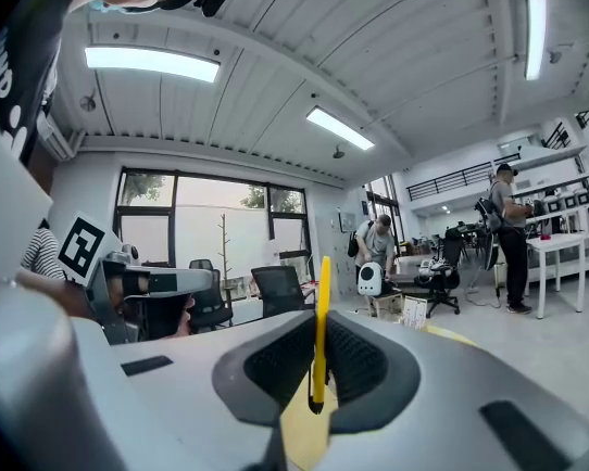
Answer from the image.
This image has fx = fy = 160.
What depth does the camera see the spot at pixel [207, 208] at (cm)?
277.5 cm, roughly.

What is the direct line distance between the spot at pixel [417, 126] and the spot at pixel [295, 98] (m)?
I'd say 2.122 m.

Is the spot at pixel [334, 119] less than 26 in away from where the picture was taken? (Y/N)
N.

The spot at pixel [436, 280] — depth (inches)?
About 61.8 in from the camera.

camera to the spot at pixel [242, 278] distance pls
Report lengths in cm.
I'd say 292.5 cm.

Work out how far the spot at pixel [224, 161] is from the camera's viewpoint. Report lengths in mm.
The camera is 2601 mm from the spot at pixel [224, 161].

